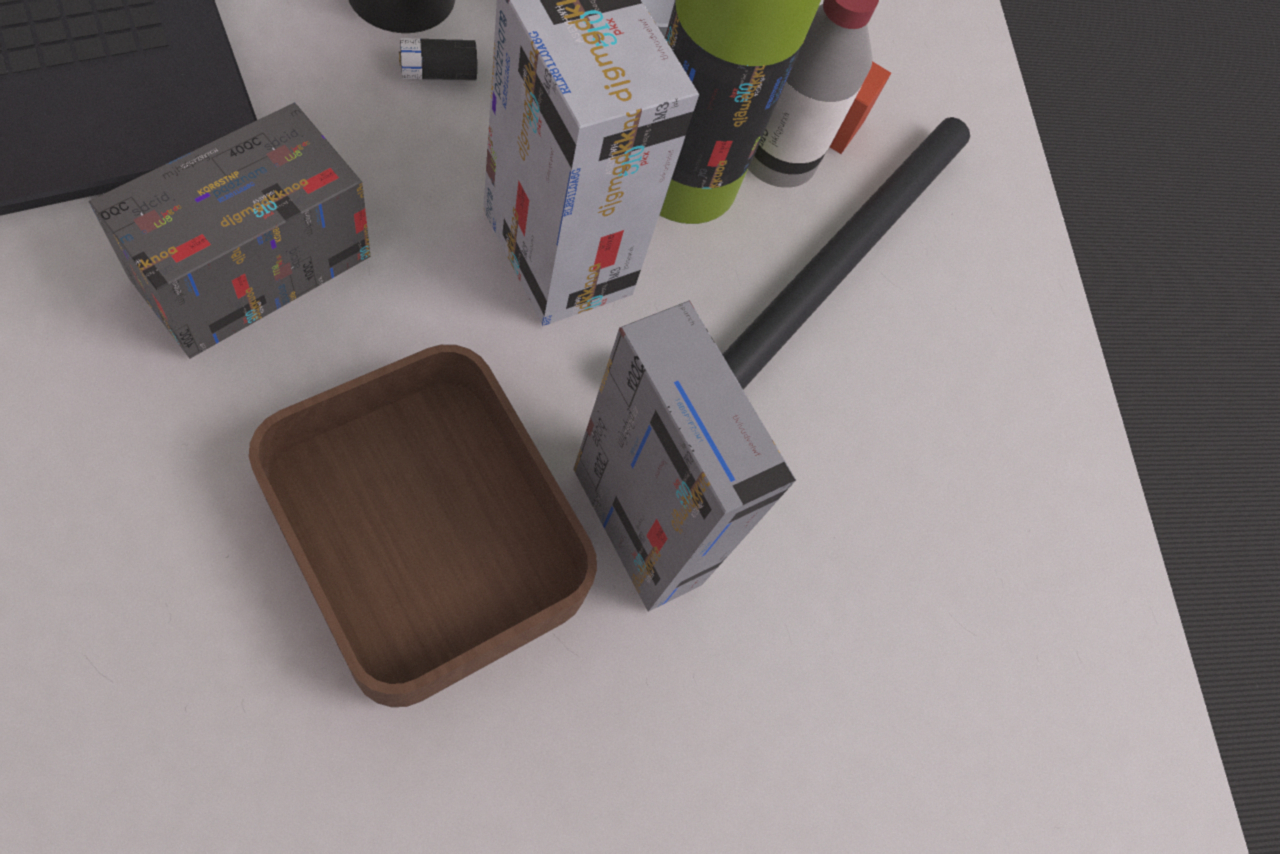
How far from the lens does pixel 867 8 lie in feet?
1.950

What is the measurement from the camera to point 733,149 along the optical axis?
2.052 feet

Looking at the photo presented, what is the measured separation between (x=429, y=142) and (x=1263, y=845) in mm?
1542

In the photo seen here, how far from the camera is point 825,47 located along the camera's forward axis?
61.4 centimetres

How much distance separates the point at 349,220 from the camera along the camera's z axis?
0.592 meters

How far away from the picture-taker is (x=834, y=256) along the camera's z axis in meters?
0.672

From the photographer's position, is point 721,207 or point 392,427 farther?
point 721,207

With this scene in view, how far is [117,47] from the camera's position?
653 millimetres

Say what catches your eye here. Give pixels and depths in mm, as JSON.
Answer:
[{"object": "bottle", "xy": [816, 93], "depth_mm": 635}]

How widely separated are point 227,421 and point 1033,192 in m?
0.581

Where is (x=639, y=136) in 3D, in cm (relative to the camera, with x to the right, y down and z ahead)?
(0.0, -14.2, 50.1)

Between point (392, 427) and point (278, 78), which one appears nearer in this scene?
point (392, 427)

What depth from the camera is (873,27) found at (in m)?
0.799

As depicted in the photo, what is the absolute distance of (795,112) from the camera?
25.73 inches

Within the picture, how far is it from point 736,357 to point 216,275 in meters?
0.299

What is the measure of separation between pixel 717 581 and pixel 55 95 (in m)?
0.503

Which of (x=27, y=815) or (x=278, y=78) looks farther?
(x=278, y=78)

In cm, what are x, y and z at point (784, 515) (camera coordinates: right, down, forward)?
(8.7, 5.4, 62.0)
